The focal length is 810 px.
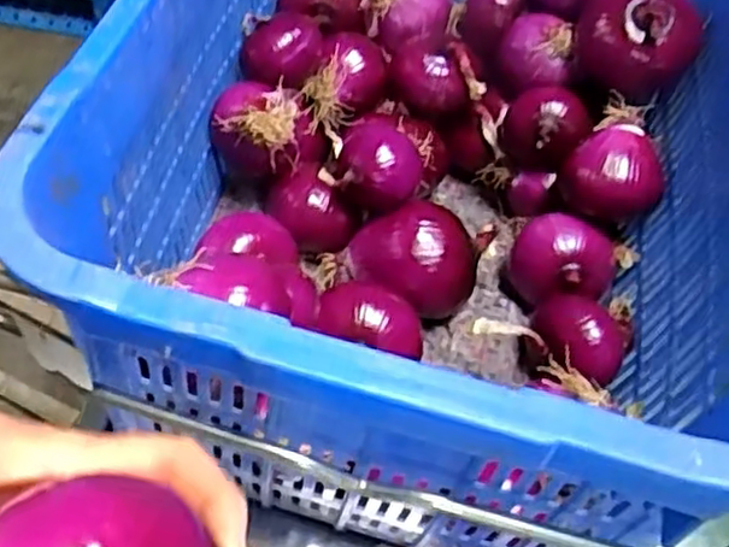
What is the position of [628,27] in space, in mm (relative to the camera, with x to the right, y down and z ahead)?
(210, -197, 645)

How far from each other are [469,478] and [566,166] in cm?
32.7

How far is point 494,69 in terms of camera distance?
735 millimetres

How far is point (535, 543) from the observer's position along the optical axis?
0.513m

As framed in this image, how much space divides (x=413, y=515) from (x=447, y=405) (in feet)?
0.629

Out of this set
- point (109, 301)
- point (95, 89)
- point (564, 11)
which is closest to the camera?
point (109, 301)

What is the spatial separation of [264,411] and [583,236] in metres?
0.338

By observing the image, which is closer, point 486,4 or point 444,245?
point 444,245

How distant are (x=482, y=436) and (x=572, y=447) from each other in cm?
3.6

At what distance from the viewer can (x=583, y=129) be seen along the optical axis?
69.6 centimetres

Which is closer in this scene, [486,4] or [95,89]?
[95,89]

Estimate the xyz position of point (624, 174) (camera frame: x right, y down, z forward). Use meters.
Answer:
(0.209, -0.081, 0.664)

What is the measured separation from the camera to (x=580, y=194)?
0.674 metres

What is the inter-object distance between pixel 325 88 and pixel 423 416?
40.9cm

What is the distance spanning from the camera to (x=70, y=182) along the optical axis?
1.434 ft

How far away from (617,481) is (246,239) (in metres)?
0.370

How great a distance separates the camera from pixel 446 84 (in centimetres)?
71.6

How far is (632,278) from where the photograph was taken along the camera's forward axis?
67.1 centimetres

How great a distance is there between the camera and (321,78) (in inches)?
27.25

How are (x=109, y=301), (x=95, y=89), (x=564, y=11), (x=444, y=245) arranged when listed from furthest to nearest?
(x=564, y=11), (x=444, y=245), (x=95, y=89), (x=109, y=301)

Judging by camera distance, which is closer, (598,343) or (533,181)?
(598,343)

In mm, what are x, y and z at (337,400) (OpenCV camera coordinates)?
(-12, 54, 358)

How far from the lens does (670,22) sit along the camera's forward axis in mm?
629
